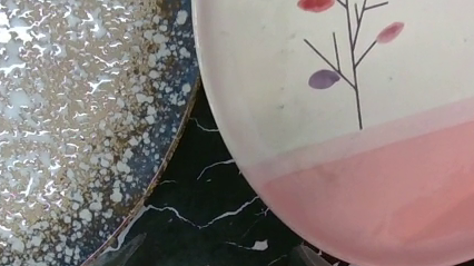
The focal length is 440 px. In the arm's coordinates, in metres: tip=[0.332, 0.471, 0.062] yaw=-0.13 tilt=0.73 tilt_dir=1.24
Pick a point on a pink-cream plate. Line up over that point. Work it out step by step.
Pink-cream plate: pixel (388, 63)
Spot straight below the gripper: (201, 224)
Gap right in the picture: about 0.071 m
Gap up in the picture: about 0.067 m
Picture right, in the arm's axes = (cos(yaw), sin(yaw)) = (cos(-0.13), sin(-0.13)) = (0.992, -0.130)
Picture up, in the arm's axes = (-sin(yaw), cos(yaw)) = (0.130, 0.992)
Move = gap right * picture right + gap up * picture up = 0.071 * (0.992, -0.130) + 0.067 * (0.130, 0.992) = (0.079, 0.057) m
Target = tip + move = (0.332, 0.471) + (0.079, 0.057) = (0.411, 0.528) m
Length of the move = sqrt(0.079^2 + 0.057^2) = 0.097 m
Lined up before the move (within 0.02 m)? 0.097 >= 0.02, so no
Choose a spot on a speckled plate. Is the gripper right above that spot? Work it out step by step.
Speckled plate: pixel (30, 74)
Spot straight below the gripper: (201, 224)
Gap right in the picture: about -0.065 m
Gap up in the picture: about 0.062 m
Picture right, in the arm's axes = (cos(yaw), sin(yaw)) = (cos(-0.13), sin(-0.13)) = (0.992, -0.130)
Picture up, in the arm's axes = (-sin(yaw), cos(yaw)) = (0.130, 0.992)
Move = gap right * picture right + gap up * picture up = -0.065 * (0.992, -0.130) + 0.062 * (0.130, 0.992) = (-0.056, 0.070) m
Target = tip + move = (0.332, 0.471) + (-0.056, 0.070) = (0.276, 0.541) m
Length of the move = sqrt((-0.056)^2 + 0.070^2) = 0.090 m
Lined up (within 0.02 m)? 0.090 >= 0.02, so no
